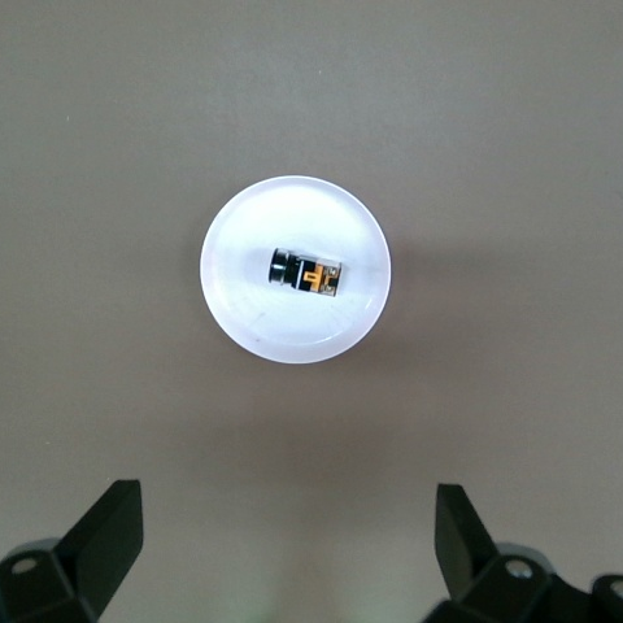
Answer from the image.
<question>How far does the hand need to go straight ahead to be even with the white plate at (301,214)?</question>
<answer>33.8 cm</answer>
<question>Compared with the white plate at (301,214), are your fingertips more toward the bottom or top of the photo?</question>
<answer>bottom</answer>
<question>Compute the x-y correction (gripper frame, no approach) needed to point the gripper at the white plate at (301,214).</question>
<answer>left by 1.0 cm, up by 11.7 cm</answer>
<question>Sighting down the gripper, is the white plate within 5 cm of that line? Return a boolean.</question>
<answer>false</answer>
